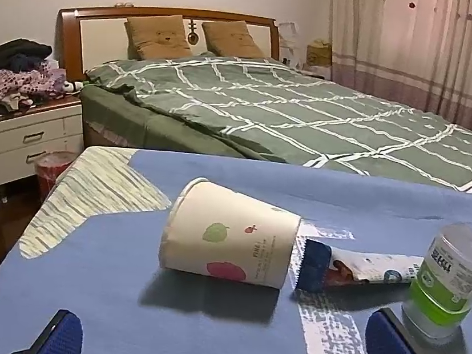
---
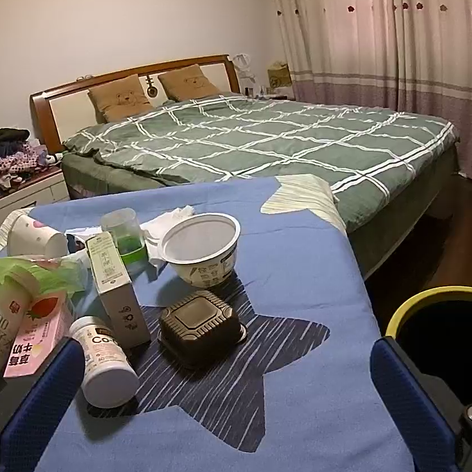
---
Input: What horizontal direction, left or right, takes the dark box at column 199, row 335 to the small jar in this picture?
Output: left
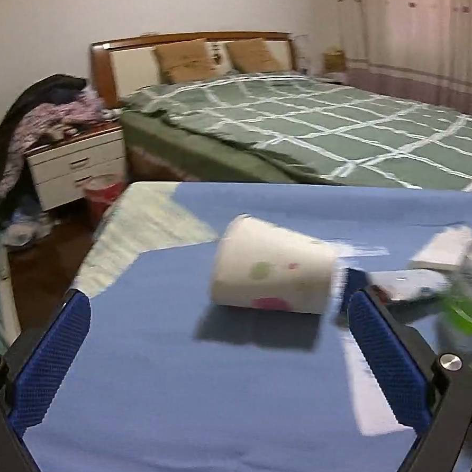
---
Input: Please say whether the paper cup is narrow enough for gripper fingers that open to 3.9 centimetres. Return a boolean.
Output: False
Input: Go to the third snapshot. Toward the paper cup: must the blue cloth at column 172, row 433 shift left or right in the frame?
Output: right
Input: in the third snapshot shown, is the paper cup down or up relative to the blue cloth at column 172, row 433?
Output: up
